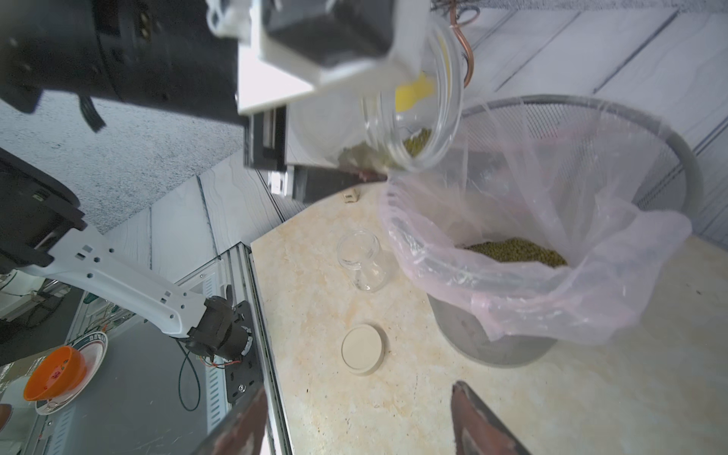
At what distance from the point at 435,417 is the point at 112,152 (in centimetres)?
73.1

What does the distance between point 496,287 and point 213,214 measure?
67.6cm

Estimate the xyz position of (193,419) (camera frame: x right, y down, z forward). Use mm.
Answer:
(-304, 300, 463)

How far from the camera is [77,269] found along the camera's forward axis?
0.28 metres

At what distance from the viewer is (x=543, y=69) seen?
0.50m

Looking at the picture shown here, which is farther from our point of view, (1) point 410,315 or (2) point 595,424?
(1) point 410,315

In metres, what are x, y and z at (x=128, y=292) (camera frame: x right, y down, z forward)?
(-0.298, 0.060, 0.327)

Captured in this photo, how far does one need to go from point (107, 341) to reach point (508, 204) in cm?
92.1

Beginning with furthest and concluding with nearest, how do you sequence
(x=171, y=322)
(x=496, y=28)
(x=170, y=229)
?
(x=170, y=229), (x=496, y=28), (x=171, y=322)

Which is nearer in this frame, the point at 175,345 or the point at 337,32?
the point at 337,32

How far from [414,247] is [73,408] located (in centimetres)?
83.4

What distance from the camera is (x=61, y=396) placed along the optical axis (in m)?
0.55

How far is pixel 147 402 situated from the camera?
51.2 cm

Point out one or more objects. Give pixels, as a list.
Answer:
- clear glass jar (418,129)

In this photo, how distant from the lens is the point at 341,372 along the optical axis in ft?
1.45

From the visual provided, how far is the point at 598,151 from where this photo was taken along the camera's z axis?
0.26 m

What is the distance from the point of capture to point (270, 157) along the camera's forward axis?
0.451 ft

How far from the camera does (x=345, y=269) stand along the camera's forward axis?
0.56m
